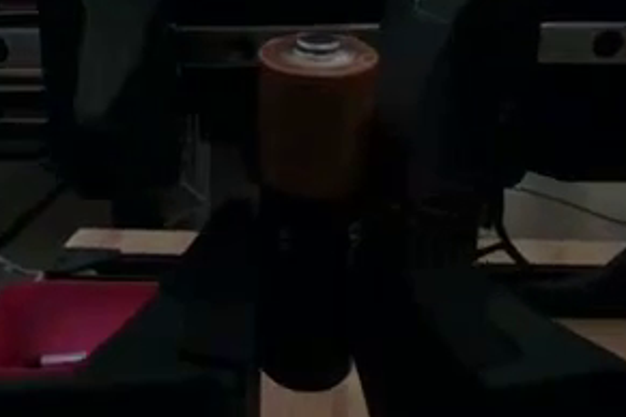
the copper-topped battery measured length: 2 centimeters.
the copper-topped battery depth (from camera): 9 centimeters.
